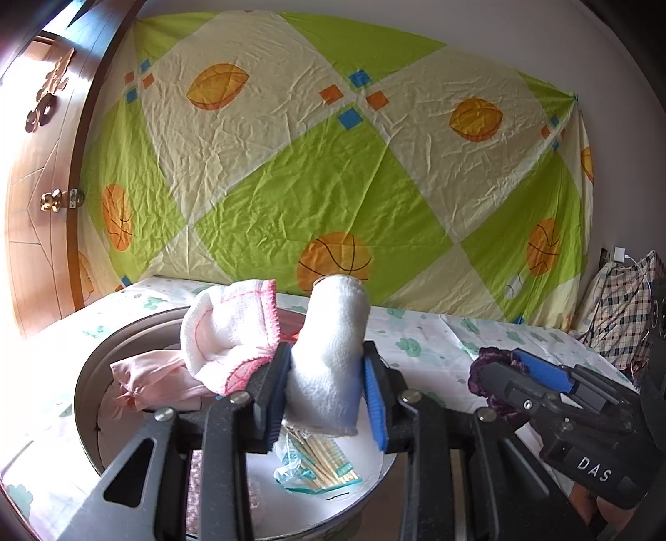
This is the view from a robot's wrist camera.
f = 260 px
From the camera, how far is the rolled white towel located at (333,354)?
4.1in.
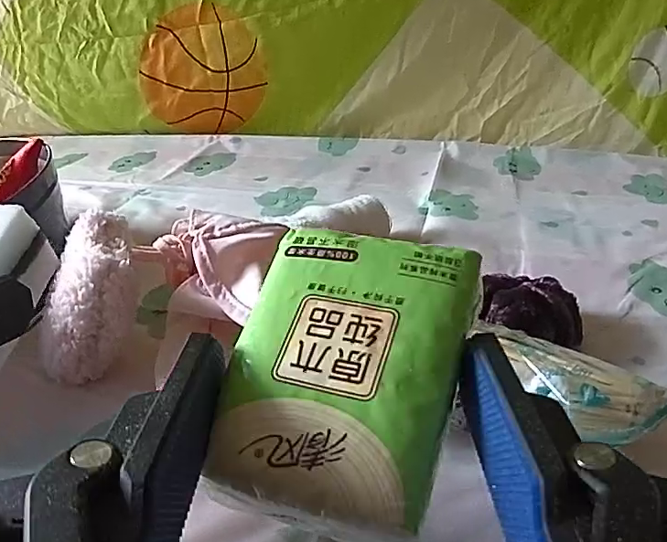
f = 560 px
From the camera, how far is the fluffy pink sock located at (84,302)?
8.4in.
